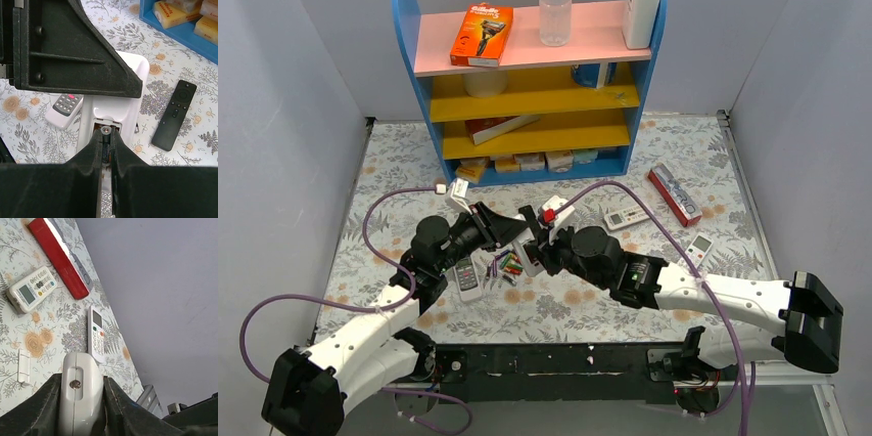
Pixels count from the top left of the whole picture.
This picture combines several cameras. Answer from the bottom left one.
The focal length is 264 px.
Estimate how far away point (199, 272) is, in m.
0.679
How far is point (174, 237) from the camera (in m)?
0.684
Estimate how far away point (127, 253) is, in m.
0.750
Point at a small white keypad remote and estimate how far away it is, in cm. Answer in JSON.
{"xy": [96, 331], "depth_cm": 59.7}
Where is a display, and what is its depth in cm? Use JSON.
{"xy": [26, 294], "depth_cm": 43.2}
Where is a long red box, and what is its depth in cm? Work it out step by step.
Location: (58, 255)
Edges: (51, 263), (70, 251)
Size in the image = √((70 - 51)² + (263 - 251)²) = 22 px
Actual size ≈ 4.9 cm
Distance from the camera = focal length · actual size / size in the image = 264 · 4.9 / 22 = 58.8 cm
